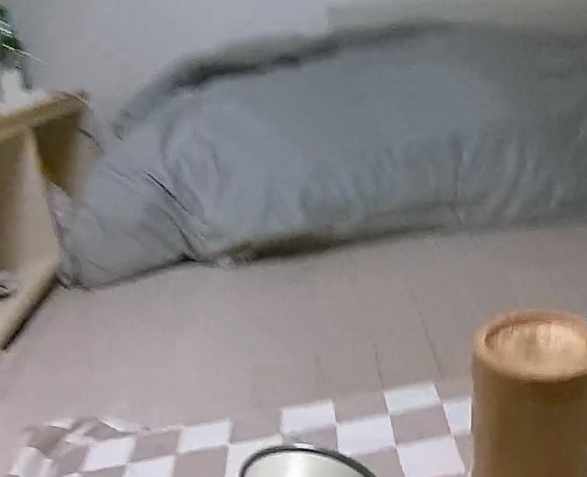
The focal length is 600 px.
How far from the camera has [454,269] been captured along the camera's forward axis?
0.847 meters

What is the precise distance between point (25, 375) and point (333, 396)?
16.01 inches

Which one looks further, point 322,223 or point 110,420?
point 322,223

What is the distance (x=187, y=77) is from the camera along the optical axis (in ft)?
3.887

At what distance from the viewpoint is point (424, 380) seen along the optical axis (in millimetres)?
588

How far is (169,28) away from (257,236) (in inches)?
24.43

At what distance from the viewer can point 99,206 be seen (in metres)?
0.959

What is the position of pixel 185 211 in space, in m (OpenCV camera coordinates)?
(-0.176, -0.048, 0.970)

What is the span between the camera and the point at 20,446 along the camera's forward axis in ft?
1.662

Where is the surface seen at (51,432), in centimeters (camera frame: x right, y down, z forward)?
(-23.6, 17.1, 51.6)

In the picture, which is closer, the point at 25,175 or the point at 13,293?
the point at 13,293

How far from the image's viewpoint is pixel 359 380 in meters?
0.612

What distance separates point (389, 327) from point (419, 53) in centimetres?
68.8

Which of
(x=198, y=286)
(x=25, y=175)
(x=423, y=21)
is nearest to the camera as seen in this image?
(x=198, y=286)

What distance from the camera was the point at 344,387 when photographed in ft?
1.969

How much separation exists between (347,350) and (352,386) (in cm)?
7.8

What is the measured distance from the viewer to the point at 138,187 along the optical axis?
3.172 feet

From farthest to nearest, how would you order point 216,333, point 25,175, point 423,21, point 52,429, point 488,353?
1. point 423,21
2. point 25,175
3. point 216,333
4. point 52,429
5. point 488,353

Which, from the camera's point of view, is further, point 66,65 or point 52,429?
point 66,65

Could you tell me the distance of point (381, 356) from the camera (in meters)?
0.651

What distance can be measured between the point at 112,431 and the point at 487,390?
35.5 cm

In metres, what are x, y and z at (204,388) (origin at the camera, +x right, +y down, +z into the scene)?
(-0.098, 0.157, 0.626)

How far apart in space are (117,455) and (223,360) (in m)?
0.260
